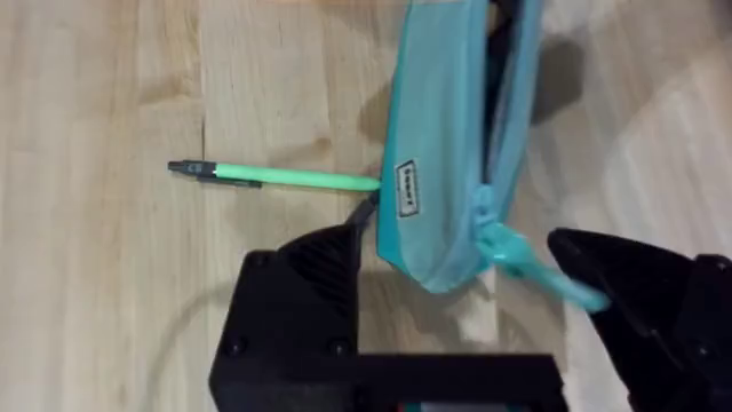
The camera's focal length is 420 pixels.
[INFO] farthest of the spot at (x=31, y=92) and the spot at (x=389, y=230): The spot at (x=31, y=92)
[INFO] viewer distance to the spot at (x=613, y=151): 299 millimetres
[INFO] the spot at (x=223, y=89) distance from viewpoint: 306 millimetres
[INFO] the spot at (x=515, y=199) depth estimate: 289 millimetres
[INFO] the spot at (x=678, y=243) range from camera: 283 millimetres
